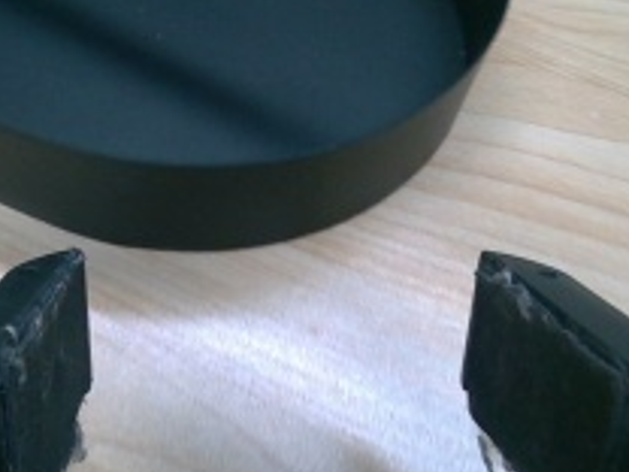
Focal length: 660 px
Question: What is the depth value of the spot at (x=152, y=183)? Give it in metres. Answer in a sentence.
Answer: The spot at (x=152, y=183) has a depth from the camera of 0.123 metres.

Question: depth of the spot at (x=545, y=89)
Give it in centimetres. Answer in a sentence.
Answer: From where the picture was taken, the spot at (x=545, y=89) is about 19.1 centimetres away.

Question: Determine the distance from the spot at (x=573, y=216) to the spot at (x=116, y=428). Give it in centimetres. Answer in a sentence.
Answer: Going straight from the spot at (x=573, y=216) to the spot at (x=116, y=428) covers 11.6 centimetres.

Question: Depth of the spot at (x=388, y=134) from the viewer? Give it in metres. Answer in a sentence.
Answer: The distance between the lens and the spot at (x=388, y=134) is 0.132 metres.

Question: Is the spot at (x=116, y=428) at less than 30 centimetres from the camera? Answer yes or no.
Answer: yes

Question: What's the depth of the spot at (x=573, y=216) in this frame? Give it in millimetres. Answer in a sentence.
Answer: The depth of the spot at (x=573, y=216) is 167 millimetres.

